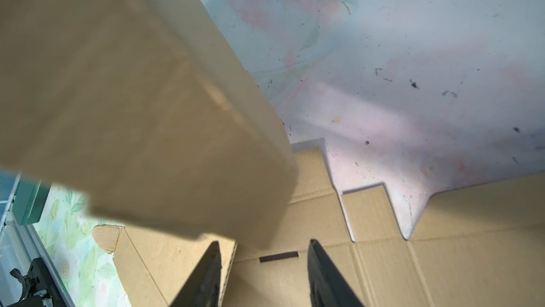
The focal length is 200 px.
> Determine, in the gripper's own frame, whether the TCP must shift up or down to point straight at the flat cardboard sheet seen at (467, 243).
It's down in the gripper's frame.
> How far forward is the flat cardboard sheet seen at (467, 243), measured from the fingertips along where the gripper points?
35 mm or so.
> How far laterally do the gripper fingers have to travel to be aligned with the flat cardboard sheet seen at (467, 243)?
151 mm to the right, roughly.
